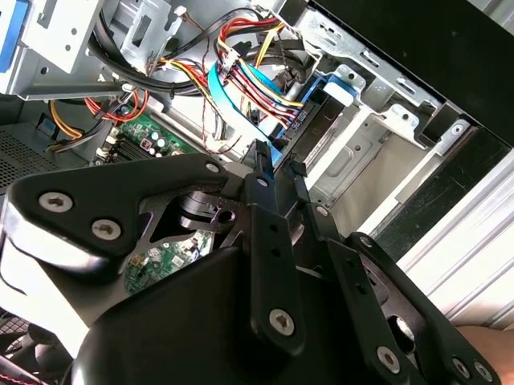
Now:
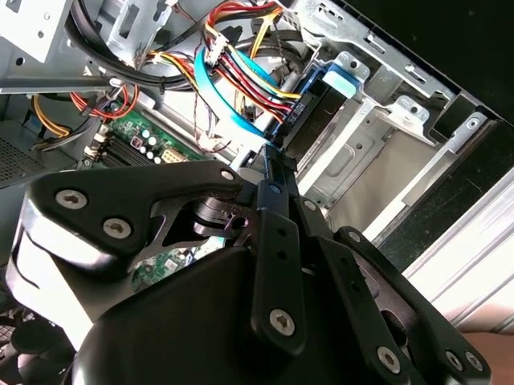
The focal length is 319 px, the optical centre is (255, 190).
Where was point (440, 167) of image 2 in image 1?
[429, 168]
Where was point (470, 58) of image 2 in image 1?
[453, 73]
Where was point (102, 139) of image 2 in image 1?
[113, 141]
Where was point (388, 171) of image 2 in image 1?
[384, 171]
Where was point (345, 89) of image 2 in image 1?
[344, 98]
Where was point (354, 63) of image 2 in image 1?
[352, 75]
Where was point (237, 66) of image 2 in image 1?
[245, 75]
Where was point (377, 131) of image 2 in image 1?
[374, 134]
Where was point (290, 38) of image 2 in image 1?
[292, 47]
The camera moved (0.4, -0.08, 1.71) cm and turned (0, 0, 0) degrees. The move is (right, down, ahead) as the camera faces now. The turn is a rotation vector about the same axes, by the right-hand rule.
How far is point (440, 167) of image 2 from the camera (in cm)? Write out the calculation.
In image 1: (429, 168)
Lens distortion: small
With the camera's turn undone = (429, 168) rotated by (0, 0, 0) degrees = (429, 168)
Disparity in x = 429 - 440 = -11 px
Pixels from centre = 429 - 255 = 174 px
Depth = (focal length × move right - pixels from centre × move ahead) / disparity = (319 × 0.4 - 174 × 1.71) / (-11) = (127.6 - 297.54) / (-11) = -169.94 / (-11) = 15.4 cm
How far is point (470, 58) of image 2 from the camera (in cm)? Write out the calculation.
In image 1: (453, 73)
Lens distortion: small
With the camera's turn undone = (453, 73) rotated by (0, 0, 0) degrees = (453, 73)
Disparity in x = 453 - 470 = -17 px
Pixels from centre = 453 - 255 = 198 px
Depth = (focal length × move right - pixels from centre × move ahead) / disparity = (319 × 0.4 - 198 × 1.71) / (-17) = (127.6 - 338.58) / (-17) = -210.98 / (-17) = 12.4 cm
